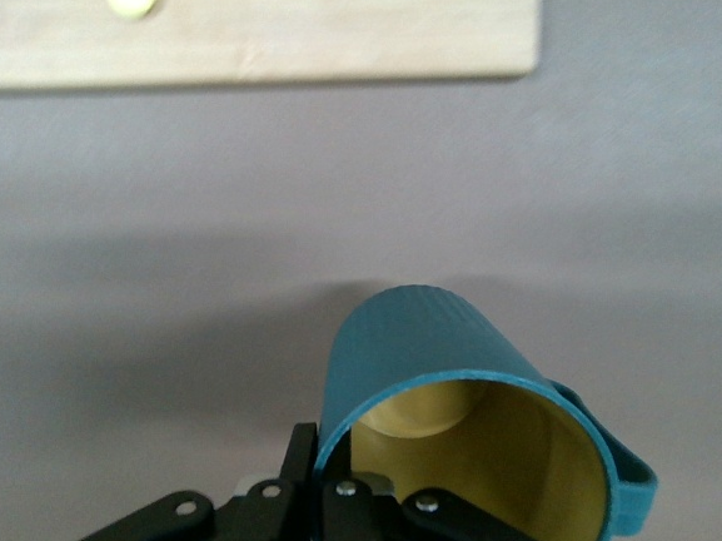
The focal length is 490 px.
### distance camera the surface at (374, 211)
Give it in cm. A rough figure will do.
Approx. 27 centimetres

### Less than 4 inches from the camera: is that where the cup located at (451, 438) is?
No

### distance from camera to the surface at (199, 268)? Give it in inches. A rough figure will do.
Approx. 11 inches

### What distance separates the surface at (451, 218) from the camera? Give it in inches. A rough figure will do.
Approx. 11 inches

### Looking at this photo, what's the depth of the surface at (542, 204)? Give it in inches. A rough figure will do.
Approx. 10 inches

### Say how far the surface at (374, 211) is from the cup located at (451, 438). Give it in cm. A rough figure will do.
Approx. 12 centimetres

